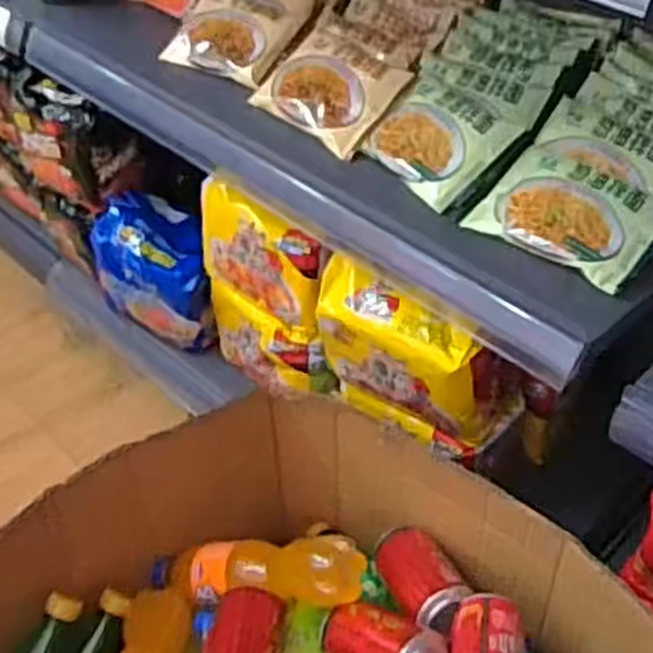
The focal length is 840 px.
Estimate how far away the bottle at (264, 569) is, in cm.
81.5
